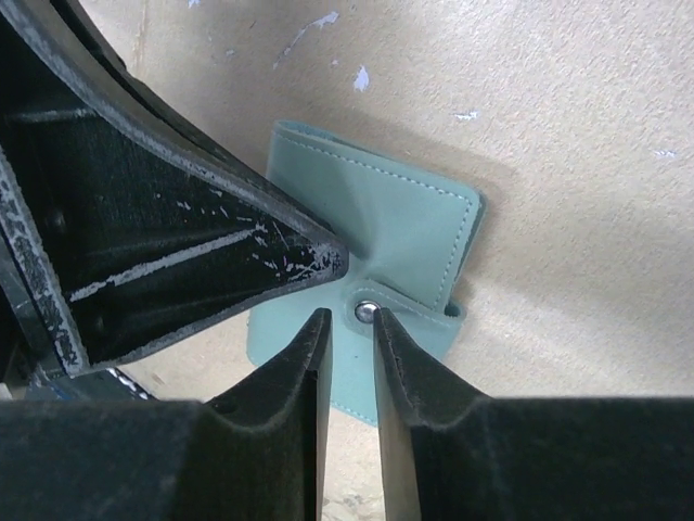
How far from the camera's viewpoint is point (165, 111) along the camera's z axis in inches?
4.91

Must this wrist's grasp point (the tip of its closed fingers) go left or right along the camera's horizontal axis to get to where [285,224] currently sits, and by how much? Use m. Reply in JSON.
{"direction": "left", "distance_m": 0.019}

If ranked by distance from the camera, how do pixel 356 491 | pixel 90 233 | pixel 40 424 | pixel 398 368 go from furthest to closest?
pixel 356 491, pixel 90 233, pixel 398 368, pixel 40 424

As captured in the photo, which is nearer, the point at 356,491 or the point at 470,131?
the point at 470,131

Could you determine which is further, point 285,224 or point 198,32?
point 198,32

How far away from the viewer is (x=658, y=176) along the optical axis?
0.128 m

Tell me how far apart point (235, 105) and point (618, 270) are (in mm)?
145

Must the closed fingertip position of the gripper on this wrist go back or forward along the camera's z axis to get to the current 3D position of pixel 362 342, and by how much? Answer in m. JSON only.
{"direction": "forward", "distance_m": 0.027}

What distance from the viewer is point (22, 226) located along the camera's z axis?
0.094m

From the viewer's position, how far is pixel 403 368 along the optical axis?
0.093m

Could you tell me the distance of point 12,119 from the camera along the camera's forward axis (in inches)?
3.59

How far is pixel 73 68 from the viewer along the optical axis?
0.287 feet

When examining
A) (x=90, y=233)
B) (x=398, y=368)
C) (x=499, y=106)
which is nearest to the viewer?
(x=398, y=368)

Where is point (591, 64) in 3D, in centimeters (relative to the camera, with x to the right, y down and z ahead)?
(6.6, -5.3, 12.5)

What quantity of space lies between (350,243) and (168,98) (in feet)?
0.332

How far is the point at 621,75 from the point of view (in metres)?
0.123

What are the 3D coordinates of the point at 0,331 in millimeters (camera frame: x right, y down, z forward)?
(-77, 16, 104)

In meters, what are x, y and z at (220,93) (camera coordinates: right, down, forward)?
(-0.048, -0.063, 0.181)

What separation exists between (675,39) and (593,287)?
71 mm

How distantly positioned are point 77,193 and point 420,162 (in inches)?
3.95

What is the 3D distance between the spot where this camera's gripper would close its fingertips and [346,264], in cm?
1.7

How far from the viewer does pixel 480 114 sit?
0.143m

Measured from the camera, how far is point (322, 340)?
11.3cm

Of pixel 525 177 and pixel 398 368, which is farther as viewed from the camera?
pixel 525 177

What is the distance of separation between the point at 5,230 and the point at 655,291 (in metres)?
0.168

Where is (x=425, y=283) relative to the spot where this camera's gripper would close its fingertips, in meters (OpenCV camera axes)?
(0.024, -0.010, 0.005)

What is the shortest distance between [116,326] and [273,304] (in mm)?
74
